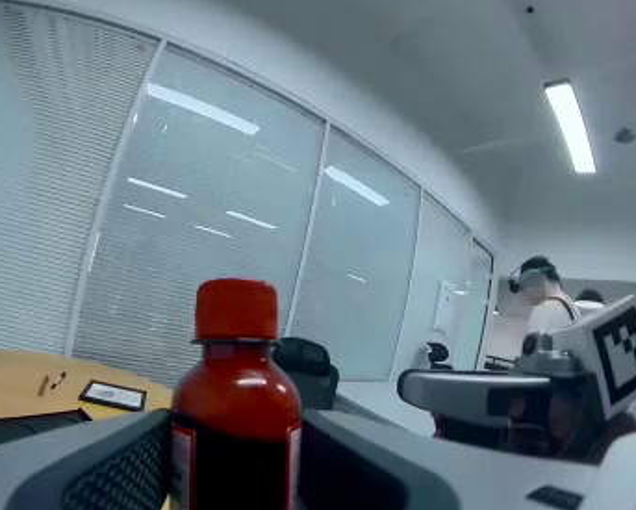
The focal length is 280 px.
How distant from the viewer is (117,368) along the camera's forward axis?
3.117 ft

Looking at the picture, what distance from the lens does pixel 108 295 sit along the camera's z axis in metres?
0.94

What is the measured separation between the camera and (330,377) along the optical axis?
4.700 feet

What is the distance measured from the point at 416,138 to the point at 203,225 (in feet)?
6.69

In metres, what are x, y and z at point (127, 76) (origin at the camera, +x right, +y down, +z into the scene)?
(-0.830, -0.883, 1.002)

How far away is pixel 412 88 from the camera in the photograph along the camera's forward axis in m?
2.43

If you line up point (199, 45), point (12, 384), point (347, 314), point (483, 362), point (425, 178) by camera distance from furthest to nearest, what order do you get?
point (483, 362), point (425, 178), point (347, 314), point (199, 45), point (12, 384)

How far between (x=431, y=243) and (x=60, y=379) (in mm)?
2646

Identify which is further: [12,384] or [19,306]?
[19,306]

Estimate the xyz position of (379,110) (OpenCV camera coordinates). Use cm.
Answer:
(51.1, -110.7, 213.8)

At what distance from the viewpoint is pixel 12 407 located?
0.34 metres

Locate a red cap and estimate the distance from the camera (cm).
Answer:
(236,310), 7.9 cm

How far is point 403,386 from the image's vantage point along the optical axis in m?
0.20

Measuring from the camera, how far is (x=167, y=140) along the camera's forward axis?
3.722ft

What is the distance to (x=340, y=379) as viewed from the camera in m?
1.79

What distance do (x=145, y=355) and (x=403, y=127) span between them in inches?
97.71

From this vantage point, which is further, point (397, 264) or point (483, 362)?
point (483, 362)

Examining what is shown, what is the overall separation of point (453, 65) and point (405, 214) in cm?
144.5
